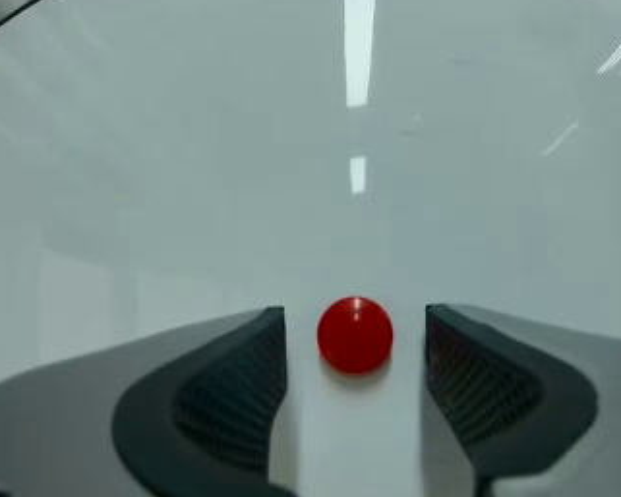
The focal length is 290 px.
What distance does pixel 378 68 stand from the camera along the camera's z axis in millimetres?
146

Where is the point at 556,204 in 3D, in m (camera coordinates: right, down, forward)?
(0.121, -0.015, 0.114)

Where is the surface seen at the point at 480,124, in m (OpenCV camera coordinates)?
(0.091, -0.063, 0.129)

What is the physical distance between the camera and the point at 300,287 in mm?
129

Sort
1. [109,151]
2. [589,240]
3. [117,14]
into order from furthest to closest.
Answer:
[117,14], [109,151], [589,240]

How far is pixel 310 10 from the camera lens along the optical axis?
0.547ft

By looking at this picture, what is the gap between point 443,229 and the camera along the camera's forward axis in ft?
0.403

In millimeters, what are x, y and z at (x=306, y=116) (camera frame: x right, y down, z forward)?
(-4, -70, 146)

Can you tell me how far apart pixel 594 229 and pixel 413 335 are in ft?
0.353

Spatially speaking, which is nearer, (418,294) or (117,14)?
(418,294)

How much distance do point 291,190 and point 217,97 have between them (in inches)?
3.15

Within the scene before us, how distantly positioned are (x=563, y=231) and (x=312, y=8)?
219 millimetres

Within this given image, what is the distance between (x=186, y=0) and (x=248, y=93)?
5.88 inches

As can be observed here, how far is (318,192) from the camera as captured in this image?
0.136 meters

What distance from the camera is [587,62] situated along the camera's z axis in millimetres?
122

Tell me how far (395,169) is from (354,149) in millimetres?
23

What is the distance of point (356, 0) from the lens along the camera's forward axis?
163 millimetres

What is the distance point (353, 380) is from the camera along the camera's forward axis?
4.72 inches

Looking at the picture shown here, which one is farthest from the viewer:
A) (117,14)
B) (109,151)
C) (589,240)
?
(117,14)

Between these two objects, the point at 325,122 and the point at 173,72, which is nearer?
the point at 325,122

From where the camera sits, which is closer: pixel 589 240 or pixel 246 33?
pixel 589 240

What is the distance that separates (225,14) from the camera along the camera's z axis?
17.9 cm

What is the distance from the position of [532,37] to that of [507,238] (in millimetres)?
159
